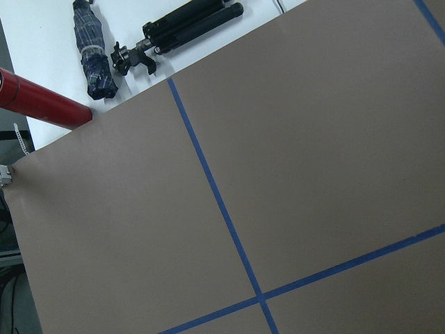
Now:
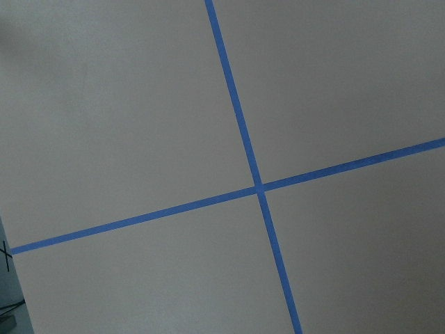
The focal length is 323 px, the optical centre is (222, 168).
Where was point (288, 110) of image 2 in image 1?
[274, 228]
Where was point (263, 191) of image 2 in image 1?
[264, 300]
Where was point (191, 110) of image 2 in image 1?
[195, 236]
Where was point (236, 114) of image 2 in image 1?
[231, 235]
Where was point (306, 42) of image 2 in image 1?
[278, 172]
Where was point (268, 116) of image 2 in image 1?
[258, 234]
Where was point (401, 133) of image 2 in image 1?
[371, 237]
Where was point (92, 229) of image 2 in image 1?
out of view
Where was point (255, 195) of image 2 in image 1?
[258, 304]
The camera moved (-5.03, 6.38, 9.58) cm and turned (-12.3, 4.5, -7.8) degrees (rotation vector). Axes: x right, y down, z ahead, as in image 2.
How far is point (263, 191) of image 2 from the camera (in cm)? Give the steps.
Match in image 1: (264, 300)
Lens distortion: small
Corrected for the turn = (264, 300) rotated by (12.3, -4.5, 7.8) degrees = (224, 227)
Parallax in x = 224 − 263 = -39 px
Pixels from centre = 224 − 222 = 2 px
Depth = (focal length × move right − pixels from centre × move ahead) ÷ parallax = (323 × (-5.03) − 2 × 9.58) ÷ (-39) = (-1624.69 − 19.16) ÷ (-39) = -1643.85 ÷ (-39) = 42.1 cm
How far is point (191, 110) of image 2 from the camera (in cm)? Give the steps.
Match in image 1: (195, 236)
Lens distortion: small
Corrected for the turn = (195, 236) rotated by (12.3, -4.5, 7.8) degrees = (166, 160)
Parallax in y = 160 − 110 = 50 px
Pixels from centre = 160 − 168 = -8 px
Depth = (focal length × move down − pixels from centre × move ahead) ÷ parallax = (323 × 6.38 − (-8) × 9.58) ÷ 50 = (2060.74 − (-76.64)) ÷ 50 = 2137.38 ÷ 50 = 42.7 cm
